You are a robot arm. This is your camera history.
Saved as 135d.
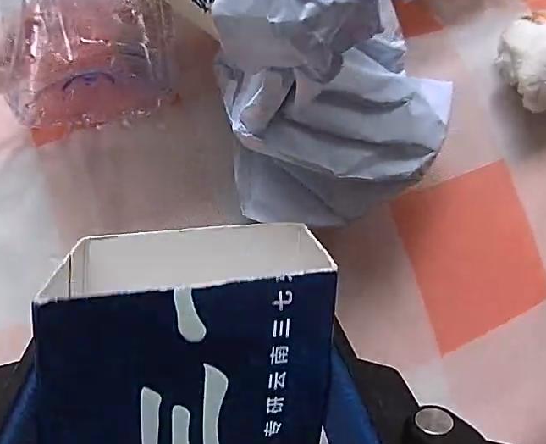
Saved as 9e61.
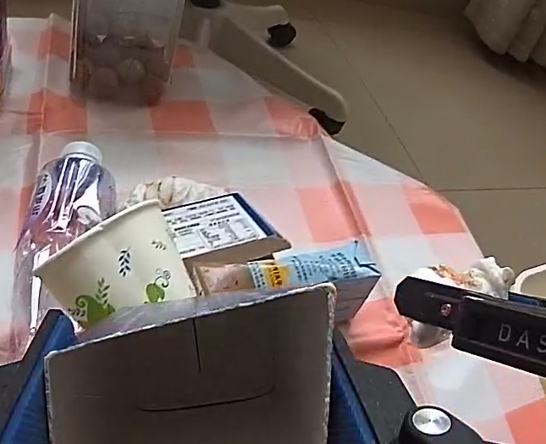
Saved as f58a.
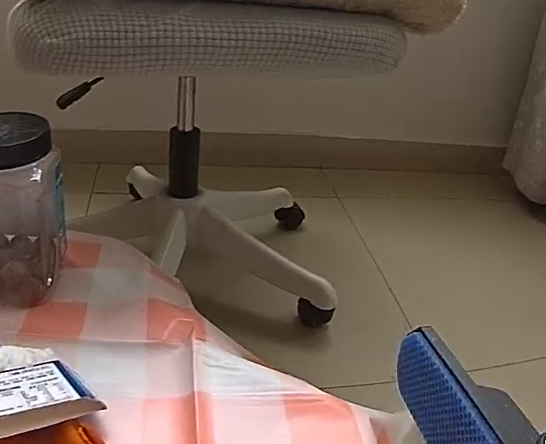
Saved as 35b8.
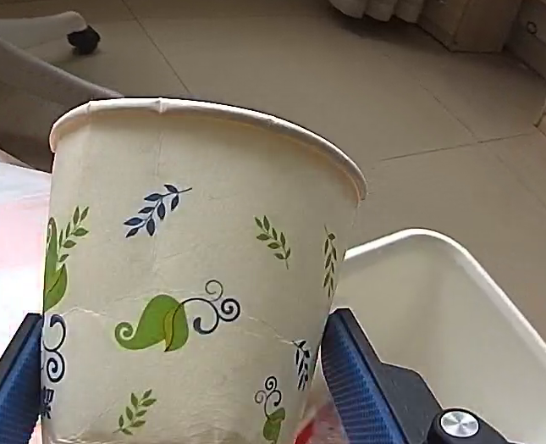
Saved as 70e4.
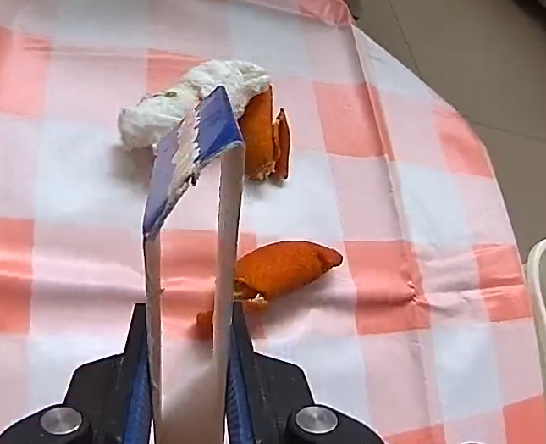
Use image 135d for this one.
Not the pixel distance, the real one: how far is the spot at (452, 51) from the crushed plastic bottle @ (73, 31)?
Approximately 14.6 centimeters.

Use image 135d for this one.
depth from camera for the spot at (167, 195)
Approximately 17.0 centimeters.

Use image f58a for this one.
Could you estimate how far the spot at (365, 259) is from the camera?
Approximately 106.6 centimeters.

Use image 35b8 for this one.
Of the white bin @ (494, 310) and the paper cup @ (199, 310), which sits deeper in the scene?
The white bin.

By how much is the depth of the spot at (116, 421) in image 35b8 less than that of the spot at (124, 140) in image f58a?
120.7 centimeters.

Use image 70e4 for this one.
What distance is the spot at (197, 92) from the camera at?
Approximately 25.5 centimeters.

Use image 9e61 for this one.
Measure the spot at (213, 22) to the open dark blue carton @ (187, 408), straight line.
Approximately 81.5 centimeters.

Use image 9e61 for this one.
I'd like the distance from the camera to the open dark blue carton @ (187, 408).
Approximately 9.2 centimeters.

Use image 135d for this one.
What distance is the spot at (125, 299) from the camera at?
Approximately 8.9 centimeters.

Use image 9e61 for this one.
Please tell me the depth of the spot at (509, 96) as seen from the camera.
Approximately 133.1 centimeters.

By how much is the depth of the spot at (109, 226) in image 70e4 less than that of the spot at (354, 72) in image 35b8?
94.4 centimeters.

